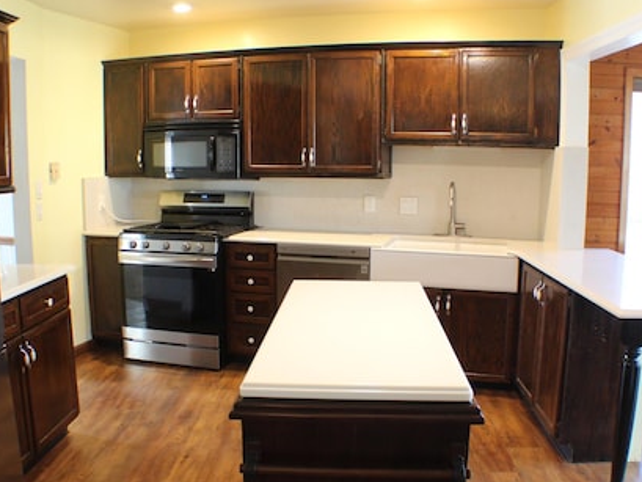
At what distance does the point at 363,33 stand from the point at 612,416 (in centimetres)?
280

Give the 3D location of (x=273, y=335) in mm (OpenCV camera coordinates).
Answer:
(-143, 285, 1572)

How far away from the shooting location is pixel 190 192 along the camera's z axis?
412cm

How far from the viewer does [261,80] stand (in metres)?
3.61

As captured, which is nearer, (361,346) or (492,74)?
(361,346)

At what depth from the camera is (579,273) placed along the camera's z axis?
2.43 meters

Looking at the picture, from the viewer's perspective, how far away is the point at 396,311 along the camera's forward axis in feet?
6.00

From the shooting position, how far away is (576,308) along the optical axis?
2.38 m

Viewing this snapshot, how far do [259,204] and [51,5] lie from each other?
75.7 inches

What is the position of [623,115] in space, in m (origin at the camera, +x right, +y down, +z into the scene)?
(1.99, -0.83, 3.44)

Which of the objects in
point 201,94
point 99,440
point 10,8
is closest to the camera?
point 99,440

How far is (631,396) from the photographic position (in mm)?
2086

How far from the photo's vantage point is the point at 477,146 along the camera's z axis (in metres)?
3.53

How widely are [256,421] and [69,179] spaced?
10.1 feet

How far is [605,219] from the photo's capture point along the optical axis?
3.52 meters

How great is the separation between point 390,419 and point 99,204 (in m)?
3.38

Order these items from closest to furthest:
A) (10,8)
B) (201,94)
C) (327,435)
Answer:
(327,435) < (10,8) < (201,94)

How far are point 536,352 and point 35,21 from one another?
3677 millimetres

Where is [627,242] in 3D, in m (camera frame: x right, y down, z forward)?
(2.10, 0.01, 3.58)

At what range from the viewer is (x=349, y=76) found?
3496mm

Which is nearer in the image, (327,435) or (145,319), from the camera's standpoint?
(327,435)

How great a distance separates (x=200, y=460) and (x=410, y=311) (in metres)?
1.34
